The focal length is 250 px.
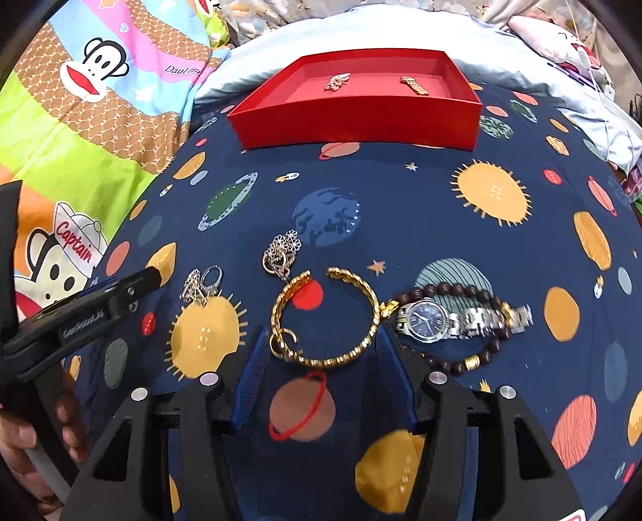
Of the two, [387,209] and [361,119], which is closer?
[387,209]

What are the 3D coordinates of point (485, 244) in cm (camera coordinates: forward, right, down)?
(13.5, 10.5, -1.6)

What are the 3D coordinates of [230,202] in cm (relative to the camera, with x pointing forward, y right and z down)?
(20.9, -8.3, -6.1)

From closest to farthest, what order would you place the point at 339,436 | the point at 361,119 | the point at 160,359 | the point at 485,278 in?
the point at 339,436 → the point at 485,278 → the point at 160,359 → the point at 361,119

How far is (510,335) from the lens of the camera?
0.105 metres

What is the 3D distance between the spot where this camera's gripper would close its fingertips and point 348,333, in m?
0.013

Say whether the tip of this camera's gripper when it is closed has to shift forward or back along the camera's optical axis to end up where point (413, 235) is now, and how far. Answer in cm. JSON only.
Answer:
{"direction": "forward", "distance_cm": 2.2}

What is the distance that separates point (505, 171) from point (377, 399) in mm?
204

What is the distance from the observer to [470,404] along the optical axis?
63 mm

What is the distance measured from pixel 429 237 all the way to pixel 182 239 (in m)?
0.205

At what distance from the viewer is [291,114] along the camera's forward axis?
0.195m

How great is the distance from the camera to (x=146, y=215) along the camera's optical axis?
0.248m

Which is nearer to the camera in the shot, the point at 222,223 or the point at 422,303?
the point at 422,303

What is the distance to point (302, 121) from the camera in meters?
0.201

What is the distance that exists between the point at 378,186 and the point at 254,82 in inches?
15.56

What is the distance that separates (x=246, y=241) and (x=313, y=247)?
0.178 ft

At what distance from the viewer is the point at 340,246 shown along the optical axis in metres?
0.160

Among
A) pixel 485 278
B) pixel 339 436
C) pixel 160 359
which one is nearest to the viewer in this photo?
pixel 339 436

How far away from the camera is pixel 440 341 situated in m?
0.117

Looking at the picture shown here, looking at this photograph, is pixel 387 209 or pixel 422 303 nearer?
pixel 422 303

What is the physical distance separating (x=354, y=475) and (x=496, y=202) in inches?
7.79

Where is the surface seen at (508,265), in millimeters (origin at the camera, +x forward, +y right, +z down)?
(124, 117, -3)

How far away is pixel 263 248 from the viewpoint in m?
0.173

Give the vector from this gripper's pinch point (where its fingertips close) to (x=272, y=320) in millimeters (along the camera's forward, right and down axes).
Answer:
(11, -30, -7)

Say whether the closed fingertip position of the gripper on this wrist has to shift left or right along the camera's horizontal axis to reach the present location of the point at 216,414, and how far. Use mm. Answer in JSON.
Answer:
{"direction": "left", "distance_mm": 34}

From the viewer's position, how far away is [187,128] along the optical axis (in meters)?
0.387

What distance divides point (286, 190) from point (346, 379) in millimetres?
151
